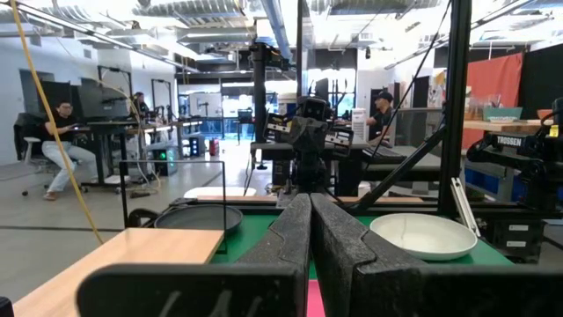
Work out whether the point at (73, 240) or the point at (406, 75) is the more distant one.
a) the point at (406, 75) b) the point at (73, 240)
a
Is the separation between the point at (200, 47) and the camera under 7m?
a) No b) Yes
b
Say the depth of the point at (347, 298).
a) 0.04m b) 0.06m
b
